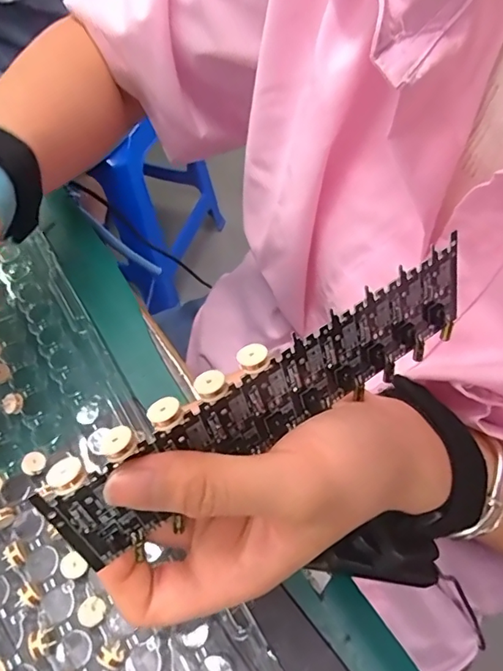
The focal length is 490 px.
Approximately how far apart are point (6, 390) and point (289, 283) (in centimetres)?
17.3

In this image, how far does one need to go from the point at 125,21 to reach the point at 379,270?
192 millimetres

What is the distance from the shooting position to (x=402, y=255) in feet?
0.777

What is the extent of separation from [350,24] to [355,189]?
0.232 feet

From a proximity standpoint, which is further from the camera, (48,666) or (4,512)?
(4,512)

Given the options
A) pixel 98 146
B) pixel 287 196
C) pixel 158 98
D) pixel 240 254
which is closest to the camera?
pixel 287 196

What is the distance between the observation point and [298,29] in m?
0.223

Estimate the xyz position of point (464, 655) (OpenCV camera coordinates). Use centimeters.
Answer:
(17.1, 25.7, 39.1)

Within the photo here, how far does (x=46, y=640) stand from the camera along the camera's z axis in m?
0.189

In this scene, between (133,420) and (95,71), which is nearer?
(133,420)

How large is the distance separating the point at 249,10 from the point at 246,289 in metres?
0.239

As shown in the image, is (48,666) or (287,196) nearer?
(48,666)

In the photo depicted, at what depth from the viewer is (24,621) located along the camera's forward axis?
19.1cm

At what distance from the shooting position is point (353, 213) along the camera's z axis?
0.246m

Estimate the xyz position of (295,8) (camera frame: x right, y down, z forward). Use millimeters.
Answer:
(20, -146, 217)

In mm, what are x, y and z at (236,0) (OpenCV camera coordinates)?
(-7, -166, 241)

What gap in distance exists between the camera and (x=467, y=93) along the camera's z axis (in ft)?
0.593

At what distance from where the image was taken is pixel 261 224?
0.300 meters

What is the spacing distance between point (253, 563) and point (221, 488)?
0.037 metres

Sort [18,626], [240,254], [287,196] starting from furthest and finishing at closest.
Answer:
[240,254]
[287,196]
[18,626]

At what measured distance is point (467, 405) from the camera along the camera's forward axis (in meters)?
0.219

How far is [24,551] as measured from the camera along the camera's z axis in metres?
0.205

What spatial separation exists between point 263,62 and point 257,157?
5.6cm
